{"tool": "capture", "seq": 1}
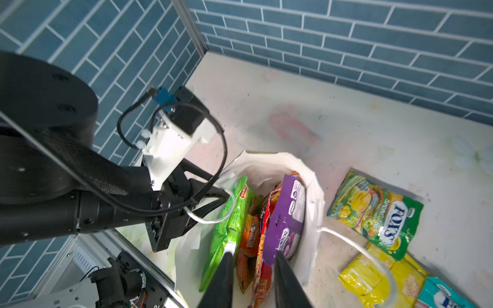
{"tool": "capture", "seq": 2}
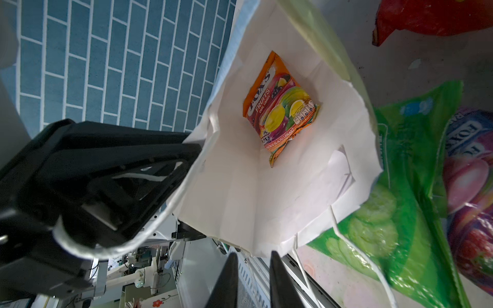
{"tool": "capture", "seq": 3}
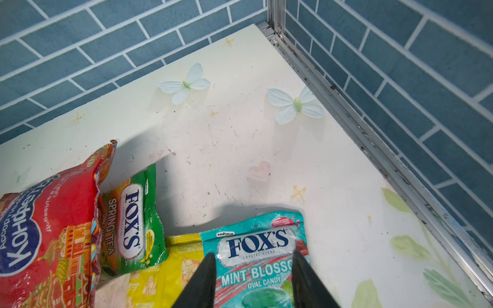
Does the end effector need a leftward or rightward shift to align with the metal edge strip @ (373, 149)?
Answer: I'd say right.
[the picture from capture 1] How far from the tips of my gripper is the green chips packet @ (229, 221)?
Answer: My estimate: 21.0cm.
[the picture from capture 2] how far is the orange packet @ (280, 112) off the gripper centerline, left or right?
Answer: 4.4cm to the right, approximately.
